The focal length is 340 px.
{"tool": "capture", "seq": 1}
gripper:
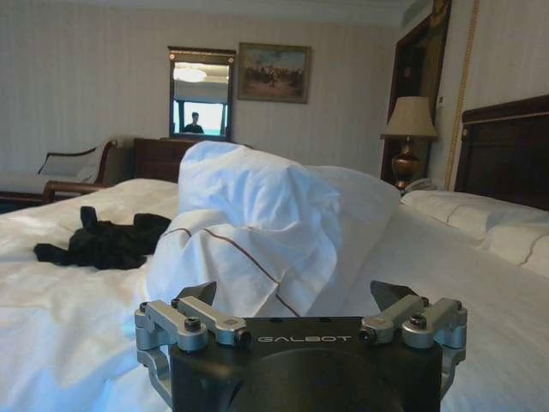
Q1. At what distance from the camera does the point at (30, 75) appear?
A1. 377 cm

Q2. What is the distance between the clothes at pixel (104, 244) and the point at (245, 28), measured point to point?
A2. 361 cm

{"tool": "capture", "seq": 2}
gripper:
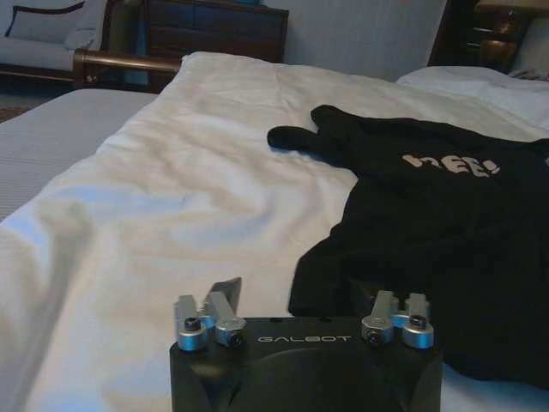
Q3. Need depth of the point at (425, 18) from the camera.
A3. 329 cm

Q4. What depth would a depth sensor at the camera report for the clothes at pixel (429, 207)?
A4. 37 cm

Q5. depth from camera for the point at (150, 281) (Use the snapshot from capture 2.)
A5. 26 cm

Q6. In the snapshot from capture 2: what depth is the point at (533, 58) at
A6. 224 cm

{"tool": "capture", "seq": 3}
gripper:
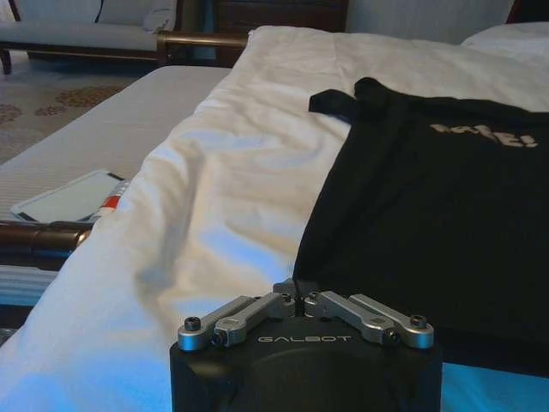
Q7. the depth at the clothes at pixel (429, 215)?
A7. 36 cm

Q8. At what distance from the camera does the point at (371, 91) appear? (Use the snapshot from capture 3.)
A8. 64 cm

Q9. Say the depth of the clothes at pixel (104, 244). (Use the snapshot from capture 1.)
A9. 74 cm

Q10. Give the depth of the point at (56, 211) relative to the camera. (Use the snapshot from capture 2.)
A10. 31 cm

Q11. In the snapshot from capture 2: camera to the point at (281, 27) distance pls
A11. 278 cm

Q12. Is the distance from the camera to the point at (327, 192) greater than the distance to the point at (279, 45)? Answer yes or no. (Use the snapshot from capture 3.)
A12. no

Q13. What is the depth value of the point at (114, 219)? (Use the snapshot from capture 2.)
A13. 31 cm

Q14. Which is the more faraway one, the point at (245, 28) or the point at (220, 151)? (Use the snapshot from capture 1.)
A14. the point at (245, 28)

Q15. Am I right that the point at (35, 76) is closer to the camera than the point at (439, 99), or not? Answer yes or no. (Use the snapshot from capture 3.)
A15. no

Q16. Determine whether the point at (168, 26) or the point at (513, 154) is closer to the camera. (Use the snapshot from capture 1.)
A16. the point at (513, 154)

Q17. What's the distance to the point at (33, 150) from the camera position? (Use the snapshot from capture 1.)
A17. 392 cm

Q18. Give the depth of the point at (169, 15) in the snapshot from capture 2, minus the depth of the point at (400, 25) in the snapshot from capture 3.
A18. -61 cm

